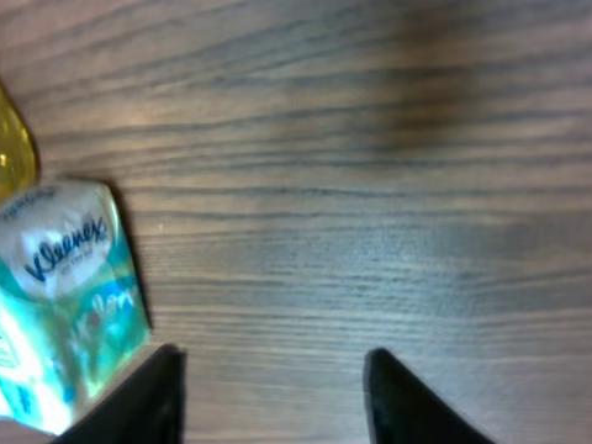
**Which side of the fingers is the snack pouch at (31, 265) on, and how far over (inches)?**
left: 2.8

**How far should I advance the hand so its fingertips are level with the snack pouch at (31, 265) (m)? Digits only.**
0.024

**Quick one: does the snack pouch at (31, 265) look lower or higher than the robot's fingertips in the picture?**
higher

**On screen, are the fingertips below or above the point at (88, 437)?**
above

